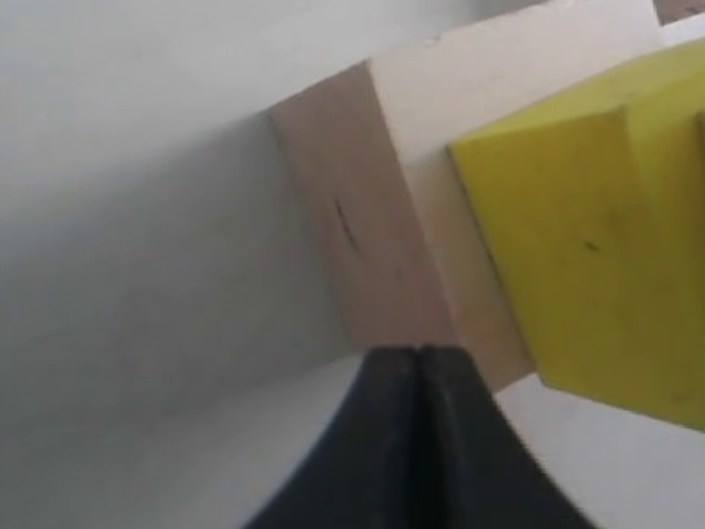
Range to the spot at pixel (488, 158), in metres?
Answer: That's 0.173 metres.
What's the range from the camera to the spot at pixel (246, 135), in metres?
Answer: I'd estimate 0.256 metres.
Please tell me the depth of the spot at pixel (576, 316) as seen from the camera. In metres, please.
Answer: 0.170 metres.
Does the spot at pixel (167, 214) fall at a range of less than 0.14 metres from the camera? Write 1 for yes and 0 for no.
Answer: 0
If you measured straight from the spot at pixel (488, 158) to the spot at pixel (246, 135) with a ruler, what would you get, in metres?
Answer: Just about 0.103 metres.
